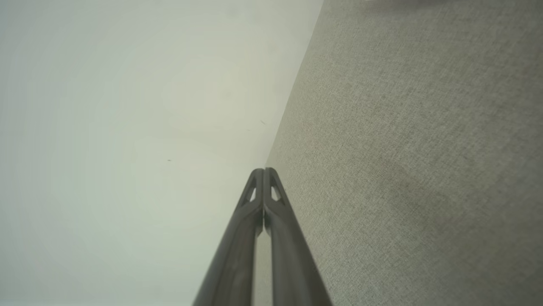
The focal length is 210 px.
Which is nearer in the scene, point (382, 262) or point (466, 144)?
point (466, 144)

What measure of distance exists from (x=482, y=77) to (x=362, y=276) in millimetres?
162

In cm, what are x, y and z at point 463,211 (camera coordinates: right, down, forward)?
(11.1, 2.5, 11.7)

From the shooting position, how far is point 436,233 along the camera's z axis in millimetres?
128

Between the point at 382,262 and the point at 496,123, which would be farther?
the point at 382,262

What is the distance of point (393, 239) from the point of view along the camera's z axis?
0.154 metres

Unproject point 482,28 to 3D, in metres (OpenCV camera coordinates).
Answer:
(0.133, -0.088, 0.123)

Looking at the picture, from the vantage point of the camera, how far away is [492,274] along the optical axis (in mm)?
99

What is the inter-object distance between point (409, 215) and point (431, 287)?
0.150 ft

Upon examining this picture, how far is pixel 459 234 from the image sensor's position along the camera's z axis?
11.7cm

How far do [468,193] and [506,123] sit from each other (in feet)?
0.137

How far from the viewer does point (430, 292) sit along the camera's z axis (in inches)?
4.90

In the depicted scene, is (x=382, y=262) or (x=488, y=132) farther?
(x=382, y=262)

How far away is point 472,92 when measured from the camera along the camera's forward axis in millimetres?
124

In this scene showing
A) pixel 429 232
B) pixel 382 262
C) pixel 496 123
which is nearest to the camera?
pixel 496 123

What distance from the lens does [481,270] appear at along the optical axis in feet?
0.342

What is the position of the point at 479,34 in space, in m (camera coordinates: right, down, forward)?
(0.132, -0.085, 0.124)

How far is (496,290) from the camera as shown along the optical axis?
9.7 centimetres

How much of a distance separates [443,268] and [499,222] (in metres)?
0.040

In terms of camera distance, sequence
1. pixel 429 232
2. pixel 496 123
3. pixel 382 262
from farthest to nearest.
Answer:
pixel 382 262
pixel 429 232
pixel 496 123

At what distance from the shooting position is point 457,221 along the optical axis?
119 mm

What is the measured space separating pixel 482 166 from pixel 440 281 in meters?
0.072

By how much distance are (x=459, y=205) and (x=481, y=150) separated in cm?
3.3
